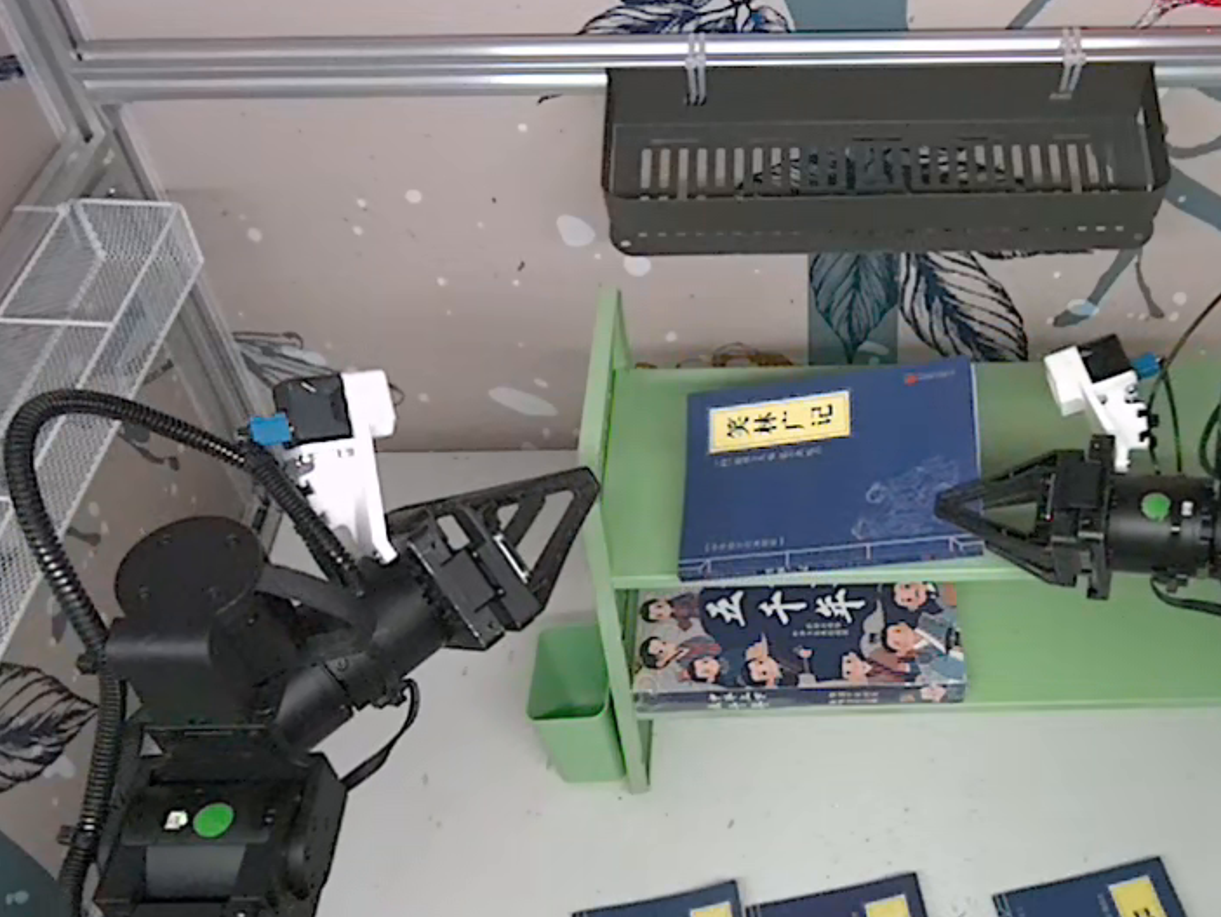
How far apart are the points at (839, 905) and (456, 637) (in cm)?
43.1
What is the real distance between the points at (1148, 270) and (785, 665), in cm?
51.3
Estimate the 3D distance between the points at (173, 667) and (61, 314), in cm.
54.9
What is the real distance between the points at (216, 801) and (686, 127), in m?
0.612
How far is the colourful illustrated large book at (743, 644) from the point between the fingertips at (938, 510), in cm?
21.6
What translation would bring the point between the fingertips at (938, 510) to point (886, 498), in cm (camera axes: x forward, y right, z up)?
1.0, -3.0, 0.8
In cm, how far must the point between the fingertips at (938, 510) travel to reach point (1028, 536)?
6.5
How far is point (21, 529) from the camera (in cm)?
46.8
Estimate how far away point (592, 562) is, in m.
0.770
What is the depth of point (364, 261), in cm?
109.4
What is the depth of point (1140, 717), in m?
1.040
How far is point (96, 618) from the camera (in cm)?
48.0
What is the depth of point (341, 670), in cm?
56.9
